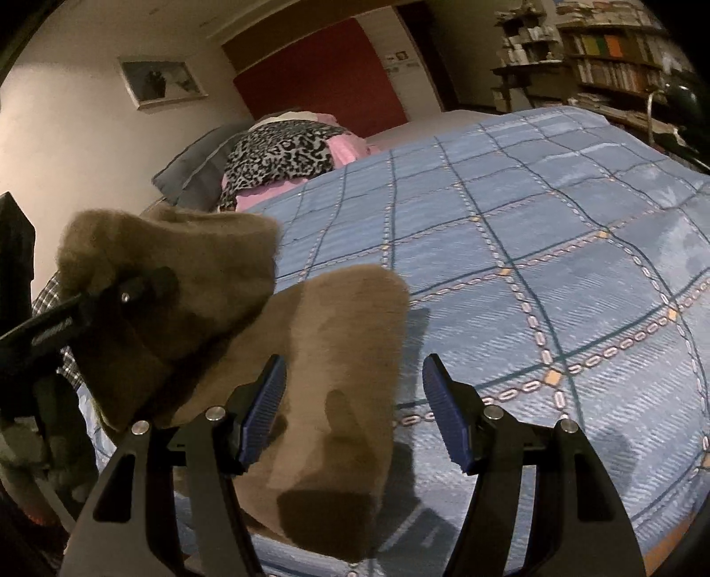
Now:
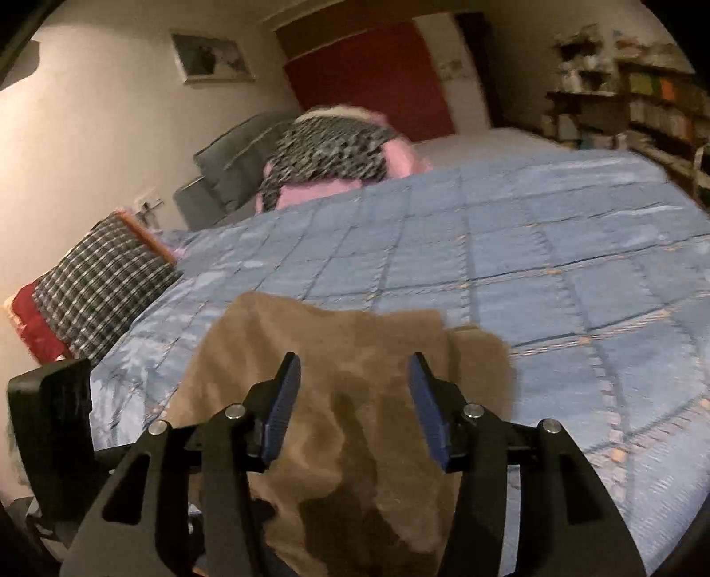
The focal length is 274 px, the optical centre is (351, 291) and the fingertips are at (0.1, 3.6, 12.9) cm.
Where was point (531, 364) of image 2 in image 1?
[444, 301]
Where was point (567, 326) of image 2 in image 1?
[487, 262]
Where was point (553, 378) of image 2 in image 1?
[467, 309]
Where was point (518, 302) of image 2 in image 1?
[437, 251]
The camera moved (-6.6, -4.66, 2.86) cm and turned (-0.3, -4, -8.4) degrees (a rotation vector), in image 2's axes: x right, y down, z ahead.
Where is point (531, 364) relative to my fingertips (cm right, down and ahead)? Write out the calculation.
Same point in image 1: (444, 301)
Lens distortion: too large to triangulate
Depth ≈ 21.1 cm
Right of the camera ≈ 16.9 cm
Down from the camera ≈ 6.8 cm
Offset = (right, down, depth) − fingertips = (16.9, 6.8, 21.1) − (0.1, 3.6, 12.9) = (16.8, 3.2, 8.2) cm
Is that point where the fingertips would close? no
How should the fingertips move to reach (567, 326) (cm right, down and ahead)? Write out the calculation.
Same point in image 1: (487, 262)
Lens distortion: too large to triangulate
Depth ≈ 22.3 cm
Right of the camera ≈ 23.0 cm
Down from the camera ≈ 3.7 cm
Offset = (right, down, depth) − fingertips = (23.0, 3.7, 22.3) − (0.1, 3.6, 12.9) = (22.9, 0.1, 9.4) cm
Is that point where the fingertips would close? no
